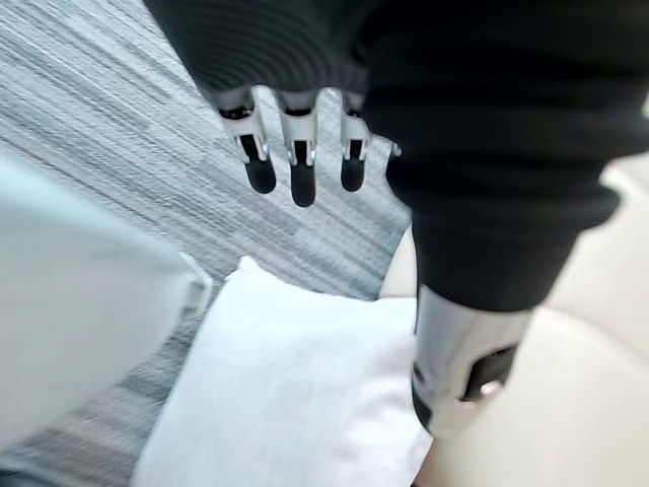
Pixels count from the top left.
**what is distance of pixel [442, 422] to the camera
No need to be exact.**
10 centimeters

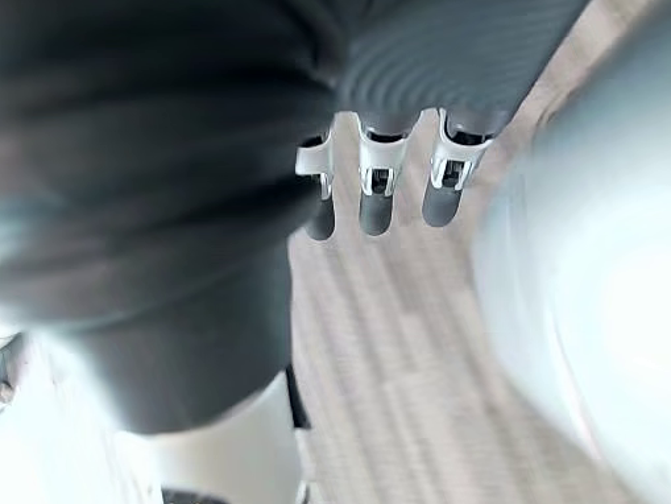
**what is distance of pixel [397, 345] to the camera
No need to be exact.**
71 centimeters

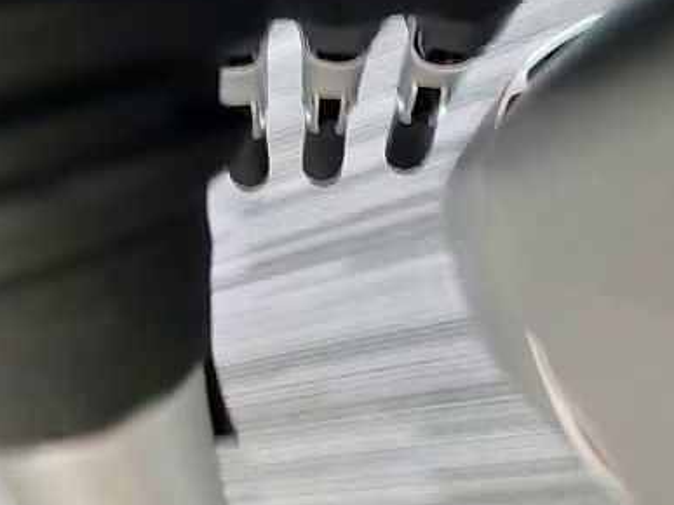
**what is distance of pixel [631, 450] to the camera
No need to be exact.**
18 centimeters

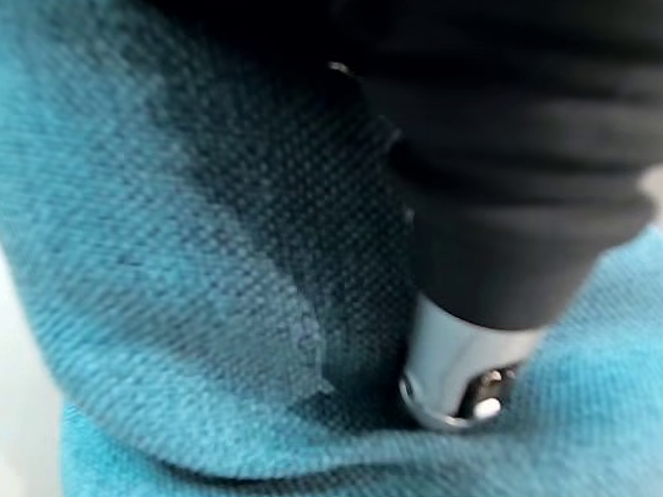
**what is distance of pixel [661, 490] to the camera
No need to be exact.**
9 centimeters

